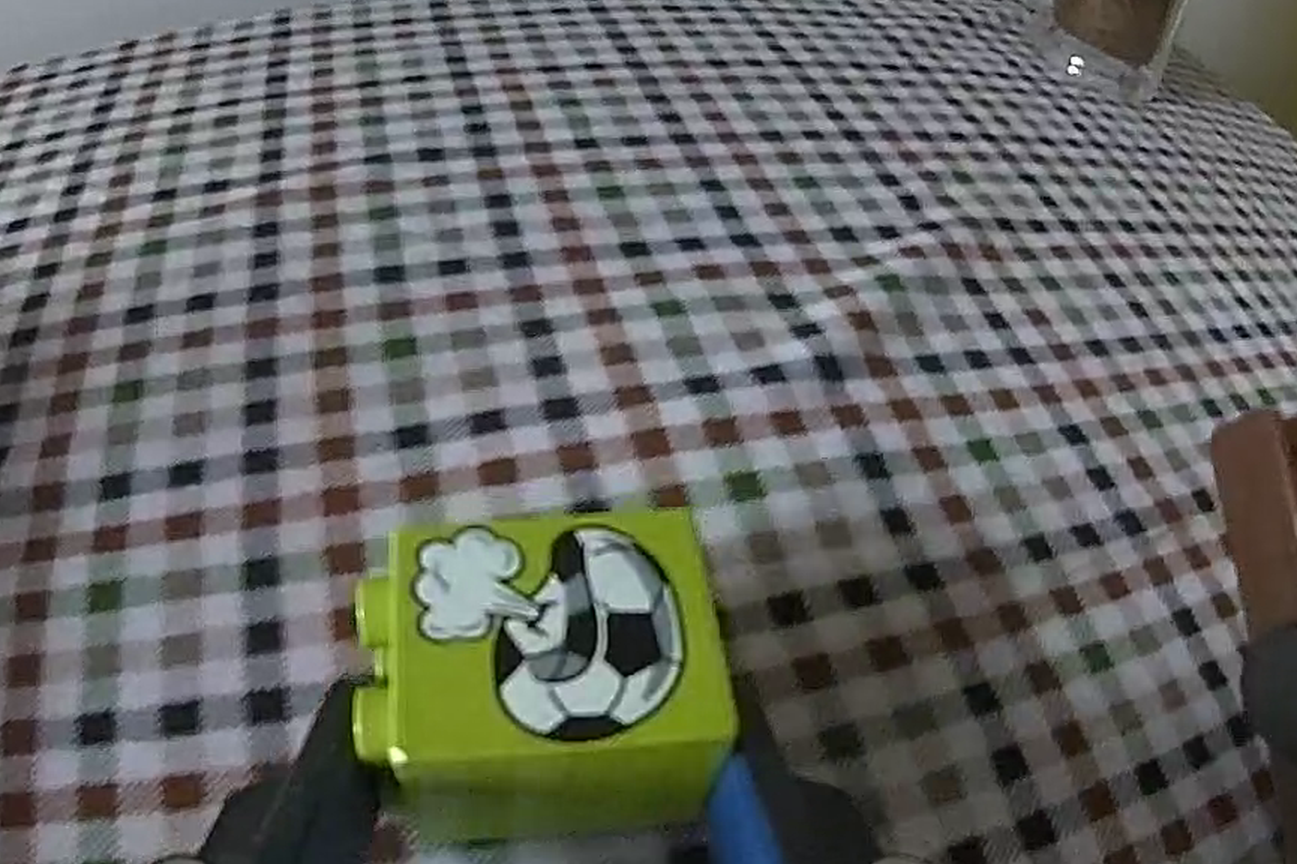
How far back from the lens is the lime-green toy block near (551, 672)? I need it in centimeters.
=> 9.9 cm
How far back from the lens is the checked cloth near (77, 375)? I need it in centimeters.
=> 17.0 cm
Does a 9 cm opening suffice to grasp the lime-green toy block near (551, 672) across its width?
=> yep
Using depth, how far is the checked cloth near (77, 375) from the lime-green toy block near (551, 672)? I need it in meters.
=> 0.126 m
